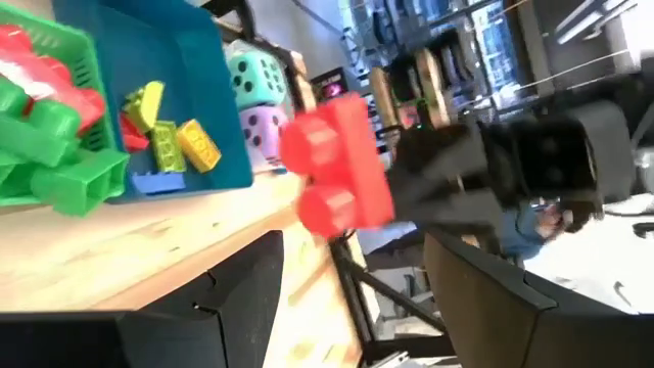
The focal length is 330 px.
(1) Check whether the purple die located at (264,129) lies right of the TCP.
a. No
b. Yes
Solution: a
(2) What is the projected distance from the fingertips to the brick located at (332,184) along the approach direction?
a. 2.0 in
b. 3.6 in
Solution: a
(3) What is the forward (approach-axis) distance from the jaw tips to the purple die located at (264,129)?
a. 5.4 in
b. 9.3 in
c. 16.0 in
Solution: c
